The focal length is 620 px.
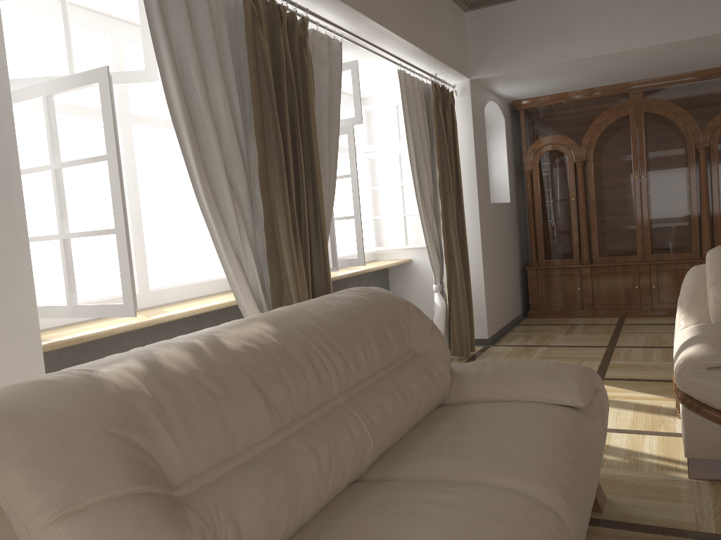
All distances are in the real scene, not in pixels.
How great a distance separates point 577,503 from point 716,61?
17.0ft

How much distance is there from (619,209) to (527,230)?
3.87ft

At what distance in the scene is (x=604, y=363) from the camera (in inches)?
178

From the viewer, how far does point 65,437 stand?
42.4 inches

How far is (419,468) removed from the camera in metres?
1.72

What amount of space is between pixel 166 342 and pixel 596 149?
5.67 metres

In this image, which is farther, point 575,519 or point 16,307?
point 16,307

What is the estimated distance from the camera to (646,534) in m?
2.15

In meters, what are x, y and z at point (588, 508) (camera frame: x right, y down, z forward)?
(0.63, 0.66, 1.72)

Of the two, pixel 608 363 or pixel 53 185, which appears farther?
pixel 608 363

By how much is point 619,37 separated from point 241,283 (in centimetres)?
374

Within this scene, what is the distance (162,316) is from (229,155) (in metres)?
0.84

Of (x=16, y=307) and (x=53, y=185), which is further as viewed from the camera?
(x=53, y=185)

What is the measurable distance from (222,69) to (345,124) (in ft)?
5.36

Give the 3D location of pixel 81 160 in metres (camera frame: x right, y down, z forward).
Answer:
(-1.05, -0.41, 2.34)

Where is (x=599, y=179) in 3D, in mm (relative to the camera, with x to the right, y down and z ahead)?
(2401, -909, 6272)

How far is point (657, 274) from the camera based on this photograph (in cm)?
609

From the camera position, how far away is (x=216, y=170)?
8.30ft

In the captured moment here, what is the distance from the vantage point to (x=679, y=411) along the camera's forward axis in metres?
3.23

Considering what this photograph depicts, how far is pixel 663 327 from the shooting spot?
5614 mm

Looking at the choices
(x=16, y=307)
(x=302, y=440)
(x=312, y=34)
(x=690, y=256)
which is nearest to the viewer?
(x=302, y=440)

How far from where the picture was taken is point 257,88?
271 cm

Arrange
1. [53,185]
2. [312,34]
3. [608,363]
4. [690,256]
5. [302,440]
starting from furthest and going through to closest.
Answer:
1. [690,256]
2. [608,363]
3. [312,34]
4. [53,185]
5. [302,440]
